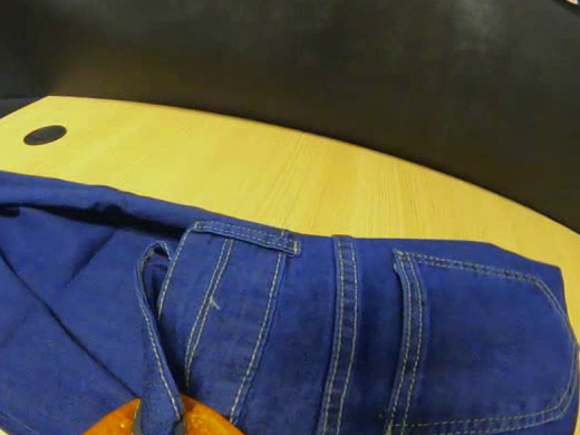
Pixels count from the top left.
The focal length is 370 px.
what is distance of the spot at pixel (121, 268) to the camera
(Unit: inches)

7.8

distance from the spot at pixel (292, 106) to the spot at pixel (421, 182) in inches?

6.9

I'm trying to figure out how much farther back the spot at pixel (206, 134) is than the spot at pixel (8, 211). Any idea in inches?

6.7

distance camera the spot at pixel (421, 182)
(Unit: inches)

15.0

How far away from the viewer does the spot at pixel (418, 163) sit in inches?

16.5

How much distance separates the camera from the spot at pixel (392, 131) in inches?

15.8

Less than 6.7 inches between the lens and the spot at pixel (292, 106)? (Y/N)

N

